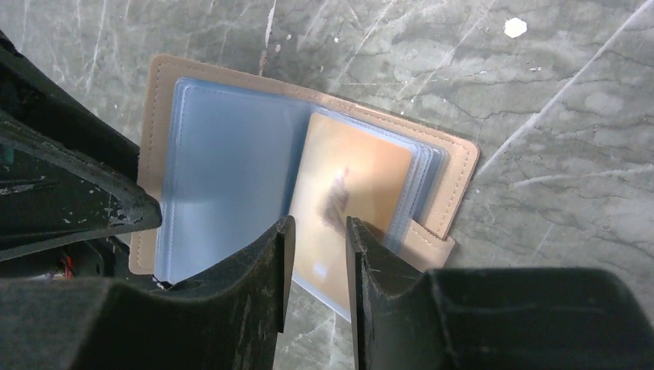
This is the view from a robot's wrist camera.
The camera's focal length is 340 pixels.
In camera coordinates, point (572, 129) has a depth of 12 cm.
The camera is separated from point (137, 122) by 26 cm.
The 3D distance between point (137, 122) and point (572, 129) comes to 28 cm.
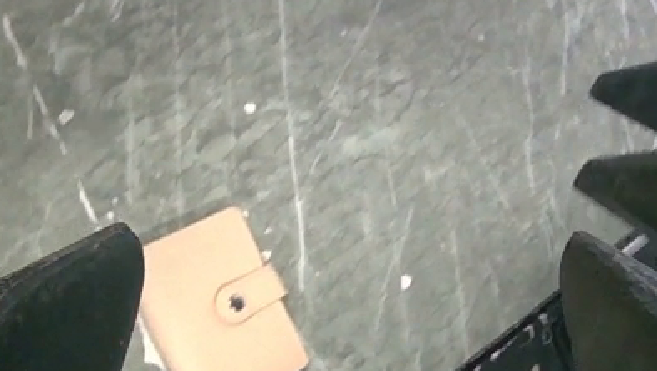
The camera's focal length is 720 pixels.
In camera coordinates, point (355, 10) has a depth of 53 cm.
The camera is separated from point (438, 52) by 56 cm.
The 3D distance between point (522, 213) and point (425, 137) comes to 11 cm.
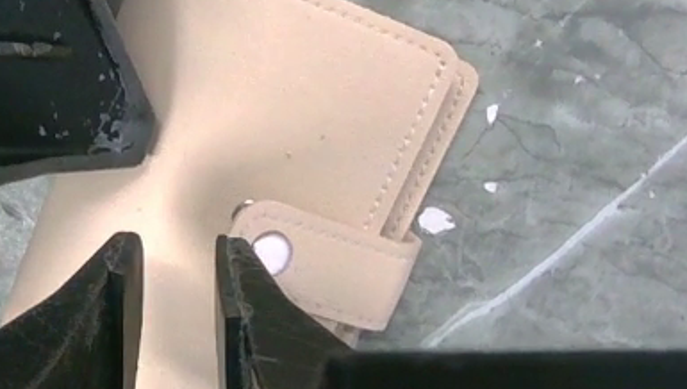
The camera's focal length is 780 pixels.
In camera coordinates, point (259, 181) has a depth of 17 cm.
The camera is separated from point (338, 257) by 18 cm.
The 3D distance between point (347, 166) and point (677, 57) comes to 8 cm.
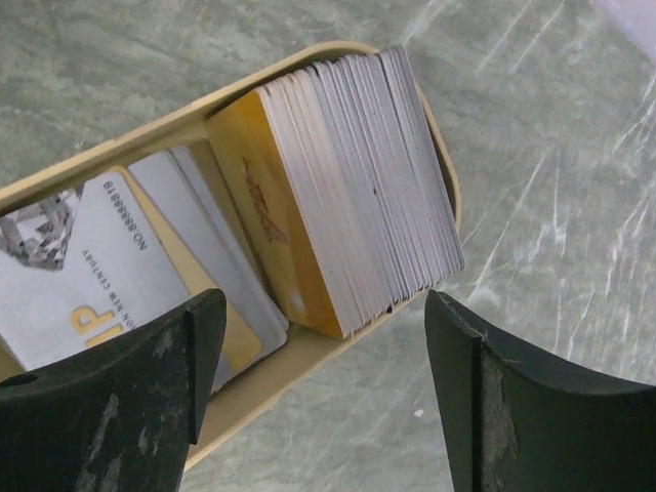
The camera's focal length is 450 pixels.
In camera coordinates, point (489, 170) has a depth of 25 cm.
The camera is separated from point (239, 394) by 16 cm.
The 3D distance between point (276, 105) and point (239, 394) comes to 10 cm.
